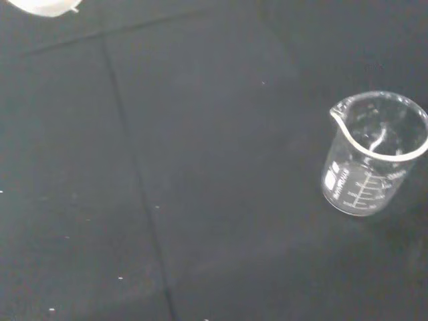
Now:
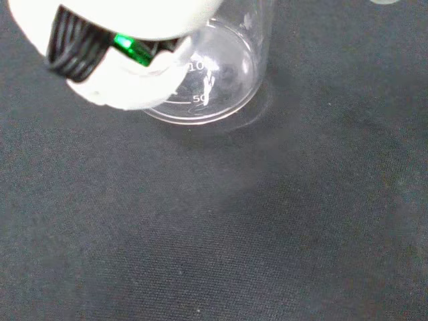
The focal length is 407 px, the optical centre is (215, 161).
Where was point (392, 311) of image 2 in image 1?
[395, 299]
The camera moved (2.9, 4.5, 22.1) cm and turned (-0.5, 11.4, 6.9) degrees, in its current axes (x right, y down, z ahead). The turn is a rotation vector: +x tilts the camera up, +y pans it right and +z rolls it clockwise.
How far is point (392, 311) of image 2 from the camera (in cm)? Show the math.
Match in image 1: (395, 299)
Lens distortion: small
Without the rotation = (395, 299) rotated by (0.5, -11.4, -6.9) degrees = (318, 270)
Shift in x = 318 - 392 = -74 px
Pixels from centre = 318 - 215 = 103 px
Depth = (focal length * move right - pixels from centre * move ahead) / shift = (407 * 2.9 - 103 * 22.1) / (-74) = (1180.3 - 2276.3) / (-74) = -1096 / (-74) = 14.8 cm
